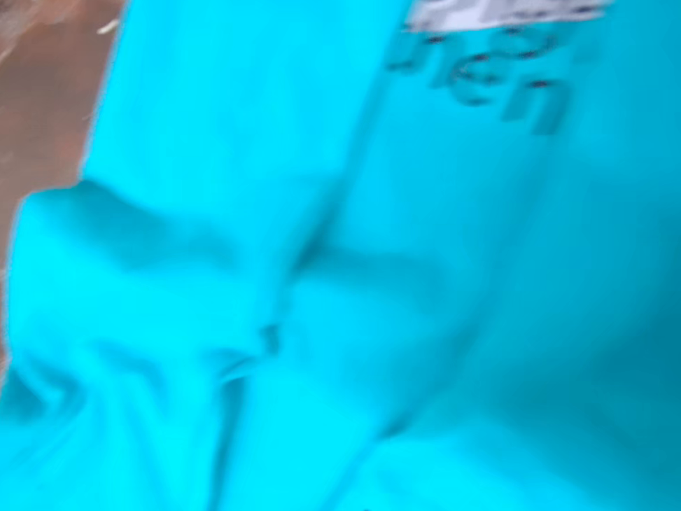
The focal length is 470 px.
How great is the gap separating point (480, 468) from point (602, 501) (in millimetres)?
33

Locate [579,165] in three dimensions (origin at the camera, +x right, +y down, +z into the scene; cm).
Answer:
(6.6, -2.3, 13.0)

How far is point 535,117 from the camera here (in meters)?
0.132

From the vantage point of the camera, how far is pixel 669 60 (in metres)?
0.123

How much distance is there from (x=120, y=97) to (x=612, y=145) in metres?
0.155

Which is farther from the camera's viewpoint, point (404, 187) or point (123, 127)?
point (123, 127)

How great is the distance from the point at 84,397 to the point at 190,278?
5.9cm

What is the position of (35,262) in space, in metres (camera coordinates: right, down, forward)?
(-0.101, 0.002, 0.160)

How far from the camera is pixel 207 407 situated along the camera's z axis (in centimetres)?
15.3

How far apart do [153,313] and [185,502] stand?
0.060 meters

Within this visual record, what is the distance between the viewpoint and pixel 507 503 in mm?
135

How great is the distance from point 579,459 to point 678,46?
0.107 m

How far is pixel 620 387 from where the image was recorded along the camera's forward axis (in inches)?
5.09

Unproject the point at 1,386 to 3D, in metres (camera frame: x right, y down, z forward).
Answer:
(-0.124, 0.045, 0.175)

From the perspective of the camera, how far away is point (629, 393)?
129 mm

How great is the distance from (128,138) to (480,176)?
11.7cm

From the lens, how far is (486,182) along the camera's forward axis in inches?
5.38

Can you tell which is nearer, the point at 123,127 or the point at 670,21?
the point at 670,21

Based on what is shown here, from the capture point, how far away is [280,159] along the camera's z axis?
151 mm

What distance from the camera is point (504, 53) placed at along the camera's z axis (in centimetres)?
13.3

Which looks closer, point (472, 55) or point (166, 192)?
point (472, 55)
